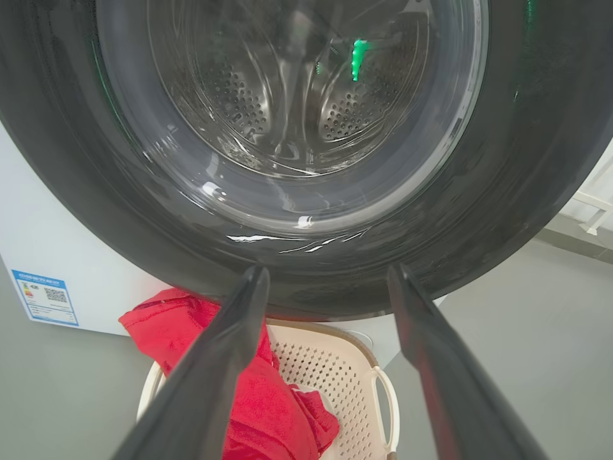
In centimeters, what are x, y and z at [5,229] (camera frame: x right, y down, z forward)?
(-34.8, 0.0, 36.5)

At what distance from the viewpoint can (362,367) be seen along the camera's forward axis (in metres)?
0.451

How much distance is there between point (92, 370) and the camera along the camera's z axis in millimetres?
469

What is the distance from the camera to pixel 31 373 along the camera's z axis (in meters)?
0.443

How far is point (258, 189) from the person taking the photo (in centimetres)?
35.3

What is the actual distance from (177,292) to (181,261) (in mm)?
85

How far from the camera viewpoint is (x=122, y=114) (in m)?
0.283

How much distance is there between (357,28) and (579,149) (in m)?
0.209

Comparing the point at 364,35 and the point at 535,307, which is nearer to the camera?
the point at 364,35

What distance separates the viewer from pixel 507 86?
0.778ft

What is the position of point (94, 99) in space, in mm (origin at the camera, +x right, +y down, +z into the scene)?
(-179, -111, 264)

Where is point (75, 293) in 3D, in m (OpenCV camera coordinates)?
(-0.313, 0.086, 0.432)

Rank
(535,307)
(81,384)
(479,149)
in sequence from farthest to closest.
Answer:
(535,307) > (81,384) > (479,149)

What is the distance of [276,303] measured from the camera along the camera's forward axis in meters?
0.361

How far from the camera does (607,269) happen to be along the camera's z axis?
1.207 metres

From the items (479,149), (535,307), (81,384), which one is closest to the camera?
(479,149)

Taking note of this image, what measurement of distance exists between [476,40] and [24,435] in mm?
657

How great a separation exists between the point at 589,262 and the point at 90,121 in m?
1.693

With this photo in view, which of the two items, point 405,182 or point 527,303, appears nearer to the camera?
point 405,182

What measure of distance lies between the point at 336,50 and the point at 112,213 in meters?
0.263

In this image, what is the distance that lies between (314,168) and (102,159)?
0.204 metres

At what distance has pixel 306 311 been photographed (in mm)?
357

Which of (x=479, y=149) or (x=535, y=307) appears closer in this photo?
(x=479, y=149)
